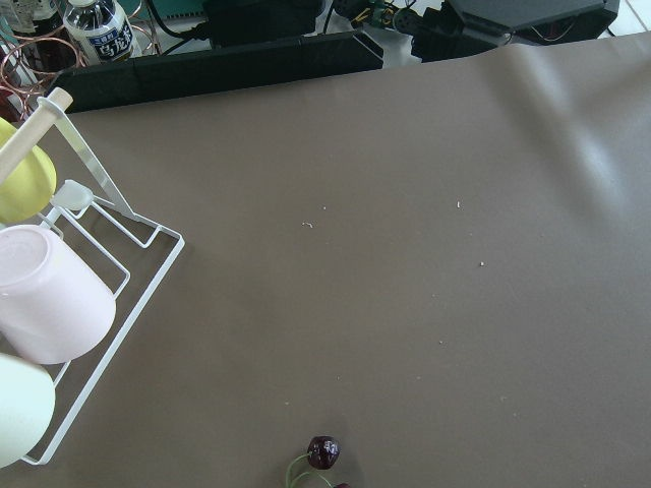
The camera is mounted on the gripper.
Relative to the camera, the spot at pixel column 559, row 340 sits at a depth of 18.2 inches.
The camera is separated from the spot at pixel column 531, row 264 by 19.4 inches.
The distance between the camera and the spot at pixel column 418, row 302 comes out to 18.4 inches.
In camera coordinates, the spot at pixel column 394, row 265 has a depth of 19.0 inches.
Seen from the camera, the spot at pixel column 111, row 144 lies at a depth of 20.4 inches.
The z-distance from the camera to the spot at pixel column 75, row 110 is 20.9 inches.
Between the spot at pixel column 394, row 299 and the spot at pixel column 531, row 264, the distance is 6.0 inches.
